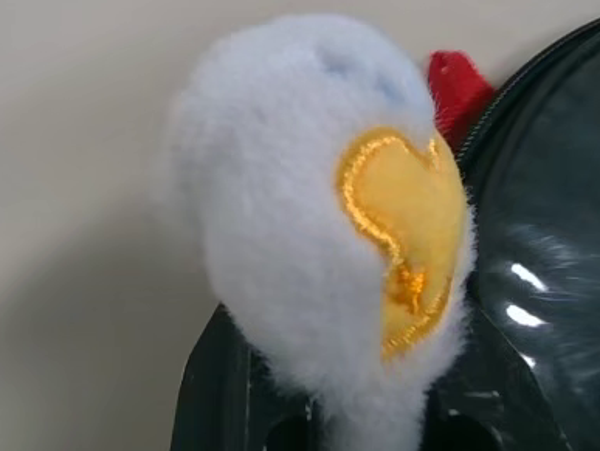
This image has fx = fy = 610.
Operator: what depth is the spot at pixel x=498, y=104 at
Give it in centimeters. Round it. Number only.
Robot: 13
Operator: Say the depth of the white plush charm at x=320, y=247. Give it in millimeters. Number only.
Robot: 59
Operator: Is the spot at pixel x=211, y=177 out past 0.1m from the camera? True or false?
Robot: False
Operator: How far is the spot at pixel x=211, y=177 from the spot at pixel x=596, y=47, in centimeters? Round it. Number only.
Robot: 11
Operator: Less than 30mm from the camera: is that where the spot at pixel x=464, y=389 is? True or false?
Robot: False
